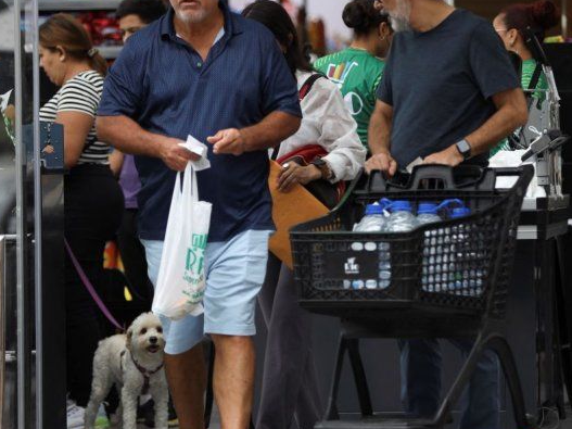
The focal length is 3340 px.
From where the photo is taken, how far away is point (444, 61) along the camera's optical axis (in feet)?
36.1

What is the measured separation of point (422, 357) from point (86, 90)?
137 inches

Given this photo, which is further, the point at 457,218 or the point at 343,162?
the point at 343,162

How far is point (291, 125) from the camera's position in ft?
36.0

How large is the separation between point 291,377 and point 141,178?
3.50 ft

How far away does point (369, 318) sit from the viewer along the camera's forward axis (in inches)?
400

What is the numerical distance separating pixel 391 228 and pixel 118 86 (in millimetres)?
1410

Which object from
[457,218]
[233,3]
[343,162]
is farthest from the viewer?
[233,3]

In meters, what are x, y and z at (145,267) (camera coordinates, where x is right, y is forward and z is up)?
(-0.67, 16.04, -0.26)

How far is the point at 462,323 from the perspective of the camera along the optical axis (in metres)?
10.3

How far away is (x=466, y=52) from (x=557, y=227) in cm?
246

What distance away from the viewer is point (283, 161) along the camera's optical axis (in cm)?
1214

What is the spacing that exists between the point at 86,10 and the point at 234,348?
28.2ft

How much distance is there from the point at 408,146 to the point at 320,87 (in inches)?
39.1

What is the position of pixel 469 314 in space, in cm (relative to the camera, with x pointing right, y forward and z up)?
(56, 1010, -30)

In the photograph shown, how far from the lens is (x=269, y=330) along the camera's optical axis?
468 inches

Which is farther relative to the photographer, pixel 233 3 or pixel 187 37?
pixel 233 3

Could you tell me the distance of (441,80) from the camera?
36.1 ft

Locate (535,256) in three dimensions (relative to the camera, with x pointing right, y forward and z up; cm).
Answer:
(96, 1280, -16)

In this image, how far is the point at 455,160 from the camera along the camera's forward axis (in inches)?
422

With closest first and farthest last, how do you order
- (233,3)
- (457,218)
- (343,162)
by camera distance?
(457,218) < (343,162) < (233,3)

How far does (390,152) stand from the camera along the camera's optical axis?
11.4m

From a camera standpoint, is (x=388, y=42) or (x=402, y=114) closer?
(x=402, y=114)
